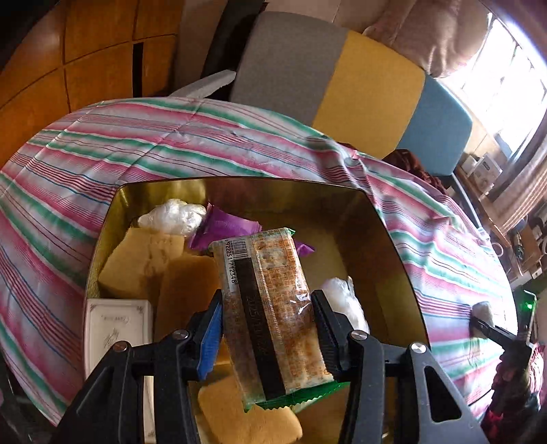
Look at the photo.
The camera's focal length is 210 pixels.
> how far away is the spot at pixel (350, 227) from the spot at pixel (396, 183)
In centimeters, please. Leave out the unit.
19.0
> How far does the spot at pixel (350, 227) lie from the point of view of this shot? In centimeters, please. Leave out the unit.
25.4
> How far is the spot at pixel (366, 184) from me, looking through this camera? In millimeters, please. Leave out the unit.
298
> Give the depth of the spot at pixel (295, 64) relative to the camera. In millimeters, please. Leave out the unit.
611
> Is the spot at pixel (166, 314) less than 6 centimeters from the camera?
no
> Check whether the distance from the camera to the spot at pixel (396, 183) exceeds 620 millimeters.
no
